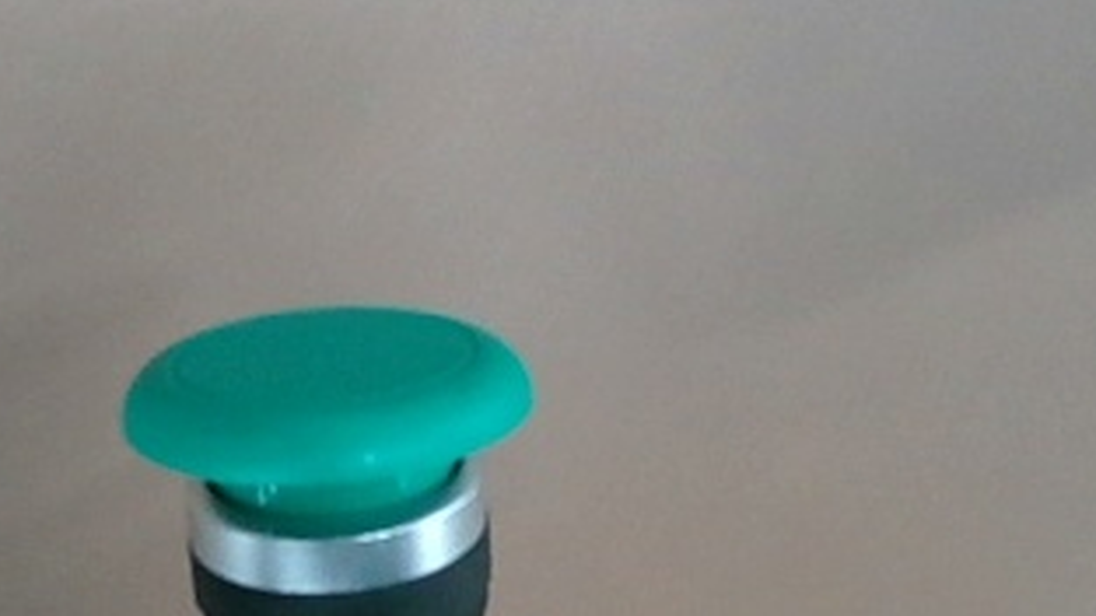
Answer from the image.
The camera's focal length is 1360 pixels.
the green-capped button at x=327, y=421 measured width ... 3.6 centimeters
